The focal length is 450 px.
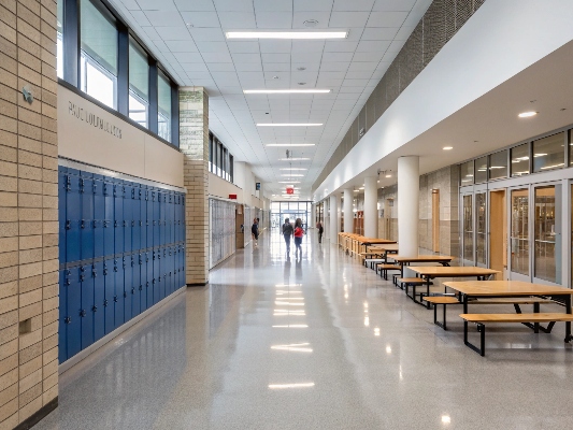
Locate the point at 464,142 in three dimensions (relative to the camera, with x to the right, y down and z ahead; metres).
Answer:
(3.62, -1.47, 9.02)

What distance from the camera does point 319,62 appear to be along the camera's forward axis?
8.24 metres

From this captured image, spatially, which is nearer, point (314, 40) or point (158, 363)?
point (158, 363)

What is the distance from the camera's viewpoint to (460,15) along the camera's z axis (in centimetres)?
551

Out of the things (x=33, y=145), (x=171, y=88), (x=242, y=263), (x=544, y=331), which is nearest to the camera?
(x=33, y=145)

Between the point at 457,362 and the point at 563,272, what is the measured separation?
17.2 ft

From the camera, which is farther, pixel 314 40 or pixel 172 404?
pixel 314 40

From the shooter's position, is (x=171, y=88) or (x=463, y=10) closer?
(x=463, y=10)

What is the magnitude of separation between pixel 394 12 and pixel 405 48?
1.39m

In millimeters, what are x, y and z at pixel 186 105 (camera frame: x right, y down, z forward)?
(-2222, -2427, 9949)

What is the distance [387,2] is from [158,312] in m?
5.81

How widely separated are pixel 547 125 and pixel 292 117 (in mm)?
6855

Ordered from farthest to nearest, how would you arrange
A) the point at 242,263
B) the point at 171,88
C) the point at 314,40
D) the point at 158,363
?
the point at 242,263 → the point at 171,88 → the point at 314,40 → the point at 158,363

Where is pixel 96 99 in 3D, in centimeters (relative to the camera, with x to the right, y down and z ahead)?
(-237, -144, 558)

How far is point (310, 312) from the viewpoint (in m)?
7.12

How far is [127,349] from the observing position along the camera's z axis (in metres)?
5.23

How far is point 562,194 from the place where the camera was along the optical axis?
28.3 feet

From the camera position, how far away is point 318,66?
27.6 ft

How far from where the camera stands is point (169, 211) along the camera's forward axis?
27.8 ft

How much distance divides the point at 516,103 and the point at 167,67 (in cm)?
619

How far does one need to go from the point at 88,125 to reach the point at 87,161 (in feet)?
1.43

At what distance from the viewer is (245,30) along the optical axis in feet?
22.4

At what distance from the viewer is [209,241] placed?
1213 centimetres
